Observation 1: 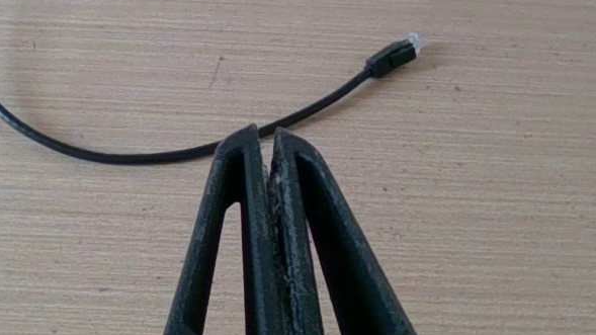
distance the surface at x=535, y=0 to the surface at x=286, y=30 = 17.1 centimeters.
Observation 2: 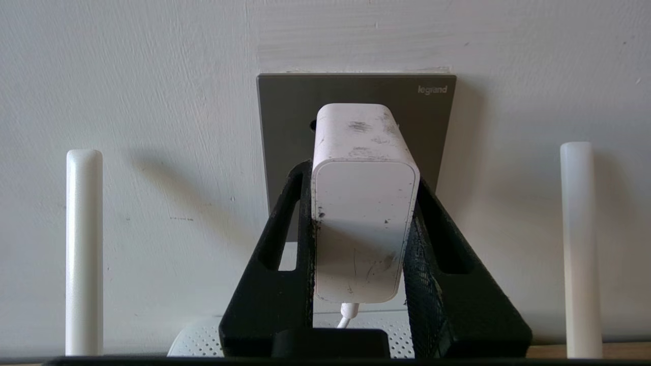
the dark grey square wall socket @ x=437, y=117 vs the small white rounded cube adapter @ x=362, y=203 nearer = The small white rounded cube adapter.
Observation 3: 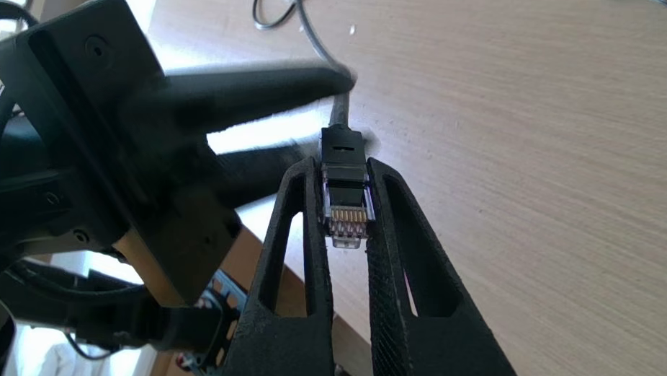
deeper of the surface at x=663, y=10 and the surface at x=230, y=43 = The surface at x=230, y=43.
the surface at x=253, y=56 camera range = 72.3 centimeters.
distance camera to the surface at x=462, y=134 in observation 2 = 16.4 centimeters.
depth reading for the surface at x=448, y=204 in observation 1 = 34.7 centimeters.
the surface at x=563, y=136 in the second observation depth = 16.8 centimeters.
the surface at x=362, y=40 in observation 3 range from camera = 55.1 centimeters.
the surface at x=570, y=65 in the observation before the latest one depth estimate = 15.3 centimeters.
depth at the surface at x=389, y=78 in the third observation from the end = 39.4 centimeters.
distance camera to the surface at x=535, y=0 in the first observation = 45.5 centimeters.
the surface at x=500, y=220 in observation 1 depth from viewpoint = 34.6 centimeters.
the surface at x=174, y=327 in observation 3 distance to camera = 60.6 centimeters.
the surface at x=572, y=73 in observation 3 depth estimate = 37.2 centimeters.
